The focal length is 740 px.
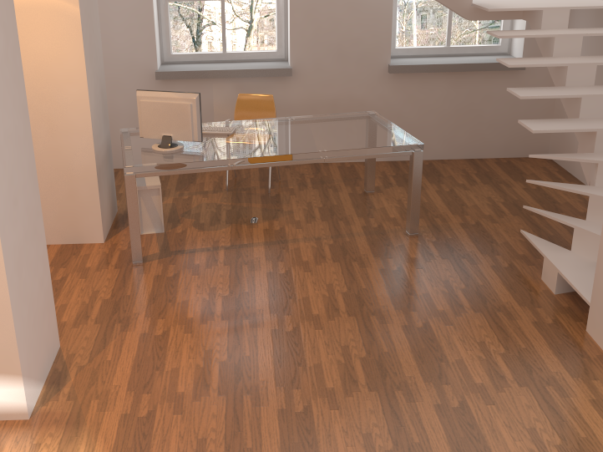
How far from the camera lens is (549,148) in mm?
7805

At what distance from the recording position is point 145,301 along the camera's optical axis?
4.88 meters

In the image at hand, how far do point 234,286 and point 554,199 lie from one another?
10.4ft

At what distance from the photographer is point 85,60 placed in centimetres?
524

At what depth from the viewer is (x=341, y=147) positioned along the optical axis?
5.56 meters

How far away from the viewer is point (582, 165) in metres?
5.55

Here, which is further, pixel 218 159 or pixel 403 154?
pixel 403 154

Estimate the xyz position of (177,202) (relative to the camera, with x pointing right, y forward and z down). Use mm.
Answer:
(-1115, 6598, -210)

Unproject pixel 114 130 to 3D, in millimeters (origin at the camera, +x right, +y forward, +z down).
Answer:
(-1896, 7367, -963)

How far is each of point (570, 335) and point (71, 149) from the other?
366cm

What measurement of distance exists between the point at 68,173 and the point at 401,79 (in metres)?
3.51

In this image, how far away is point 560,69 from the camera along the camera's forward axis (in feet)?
19.2

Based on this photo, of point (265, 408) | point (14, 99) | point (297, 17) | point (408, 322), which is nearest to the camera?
point (14, 99)

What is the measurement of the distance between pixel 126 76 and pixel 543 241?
4184 mm

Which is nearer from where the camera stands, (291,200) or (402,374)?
(402,374)

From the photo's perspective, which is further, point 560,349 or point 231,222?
point 231,222

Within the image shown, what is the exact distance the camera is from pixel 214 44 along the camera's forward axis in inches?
361

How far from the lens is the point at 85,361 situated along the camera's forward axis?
166 inches

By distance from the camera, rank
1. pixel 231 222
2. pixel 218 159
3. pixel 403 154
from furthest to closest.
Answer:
pixel 231 222 > pixel 403 154 > pixel 218 159

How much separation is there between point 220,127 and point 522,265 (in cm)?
256

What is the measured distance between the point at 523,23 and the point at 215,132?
3442 millimetres

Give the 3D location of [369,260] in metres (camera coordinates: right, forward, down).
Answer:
(0.50, 5.49, 0.25)

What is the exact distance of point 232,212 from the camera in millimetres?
6369
